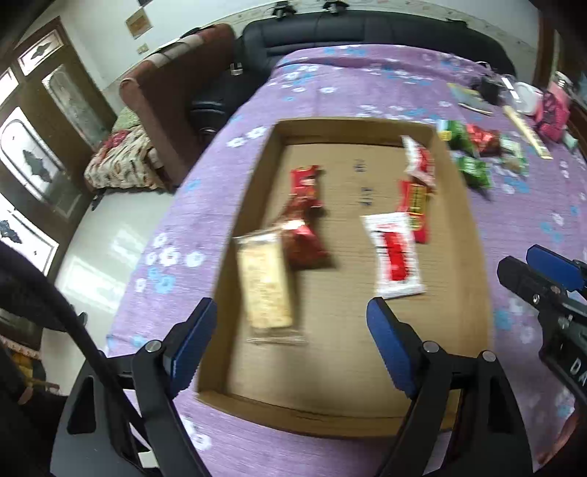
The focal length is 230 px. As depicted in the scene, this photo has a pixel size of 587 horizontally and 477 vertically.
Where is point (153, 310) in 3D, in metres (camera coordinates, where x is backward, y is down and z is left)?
(-0.191, 0.070, 0.141)

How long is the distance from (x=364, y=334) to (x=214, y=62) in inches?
64.52

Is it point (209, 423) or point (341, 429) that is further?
point (209, 423)

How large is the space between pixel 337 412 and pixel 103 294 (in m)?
1.805

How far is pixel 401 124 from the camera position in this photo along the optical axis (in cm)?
21.5

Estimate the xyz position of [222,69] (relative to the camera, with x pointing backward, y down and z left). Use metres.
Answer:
(-1.151, -1.166, 0.469)

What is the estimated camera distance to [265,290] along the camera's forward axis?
166 millimetres

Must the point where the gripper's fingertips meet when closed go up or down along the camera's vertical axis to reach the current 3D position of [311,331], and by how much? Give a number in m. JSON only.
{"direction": "down", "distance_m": 0.035}

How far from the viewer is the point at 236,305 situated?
0.180 metres

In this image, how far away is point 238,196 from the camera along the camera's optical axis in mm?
244

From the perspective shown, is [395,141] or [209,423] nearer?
[209,423]

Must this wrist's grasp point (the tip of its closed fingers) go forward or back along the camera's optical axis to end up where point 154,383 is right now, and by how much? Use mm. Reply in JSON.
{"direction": "back", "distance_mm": 79}

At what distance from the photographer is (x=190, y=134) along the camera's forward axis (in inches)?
45.20

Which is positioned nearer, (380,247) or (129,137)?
(380,247)

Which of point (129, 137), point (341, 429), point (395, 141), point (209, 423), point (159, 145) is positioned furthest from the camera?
point (129, 137)

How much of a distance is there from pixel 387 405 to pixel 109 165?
83.41 inches

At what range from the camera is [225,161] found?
0.917 ft

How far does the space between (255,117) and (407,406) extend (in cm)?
41.0

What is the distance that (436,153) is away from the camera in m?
0.206

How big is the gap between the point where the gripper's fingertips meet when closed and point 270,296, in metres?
0.038

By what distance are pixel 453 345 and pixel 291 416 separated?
0.445 feet

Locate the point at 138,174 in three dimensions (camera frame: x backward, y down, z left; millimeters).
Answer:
(-1315, -490, 1119)

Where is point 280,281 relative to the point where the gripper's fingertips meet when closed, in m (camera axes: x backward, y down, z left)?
(-0.035, -0.005, 0.008)

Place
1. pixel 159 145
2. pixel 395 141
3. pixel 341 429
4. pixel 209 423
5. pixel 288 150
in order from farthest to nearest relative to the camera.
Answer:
pixel 159 145 → pixel 288 150 → pixel 395 141 → pixel 209 423 → pixel 341 429

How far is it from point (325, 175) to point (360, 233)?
0.263ft

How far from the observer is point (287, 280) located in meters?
0.170

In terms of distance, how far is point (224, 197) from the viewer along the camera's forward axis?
9.72 inches
